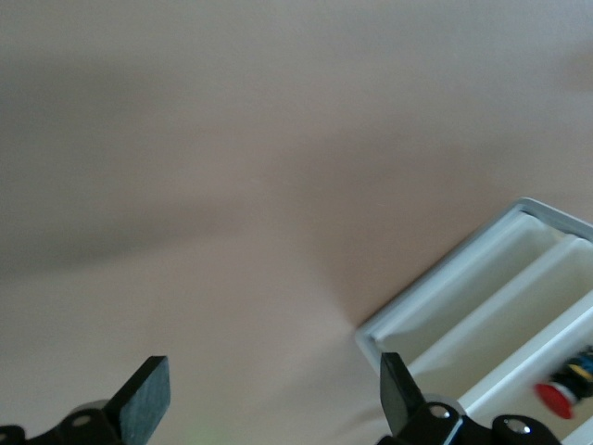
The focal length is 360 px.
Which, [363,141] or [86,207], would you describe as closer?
[86,207]

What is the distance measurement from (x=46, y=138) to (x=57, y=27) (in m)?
0.077

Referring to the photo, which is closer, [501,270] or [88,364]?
[88,364]

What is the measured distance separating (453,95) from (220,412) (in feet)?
1.561

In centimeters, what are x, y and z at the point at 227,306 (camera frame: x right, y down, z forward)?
(-7.9, 8.8, 39.5)

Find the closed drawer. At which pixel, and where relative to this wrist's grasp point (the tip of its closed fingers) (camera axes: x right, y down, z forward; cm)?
(435,320), offset (18.4, 5.7, 29.2)

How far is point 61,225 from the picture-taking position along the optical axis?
29.6 cm

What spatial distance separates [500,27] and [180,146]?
319mm

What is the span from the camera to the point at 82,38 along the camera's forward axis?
0.242 meters

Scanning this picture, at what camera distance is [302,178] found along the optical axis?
34.9 centimetres

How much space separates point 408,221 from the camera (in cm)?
42.0

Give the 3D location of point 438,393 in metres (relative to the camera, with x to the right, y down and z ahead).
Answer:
(0.150, 0.179, 0.383)

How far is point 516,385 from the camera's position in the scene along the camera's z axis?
357mm

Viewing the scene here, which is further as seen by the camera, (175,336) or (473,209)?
(473,209)

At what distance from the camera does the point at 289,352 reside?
1.524 ft

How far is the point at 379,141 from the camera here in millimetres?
357

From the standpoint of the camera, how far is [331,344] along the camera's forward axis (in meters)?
0.484

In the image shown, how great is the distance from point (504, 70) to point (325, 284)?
0.296 meters
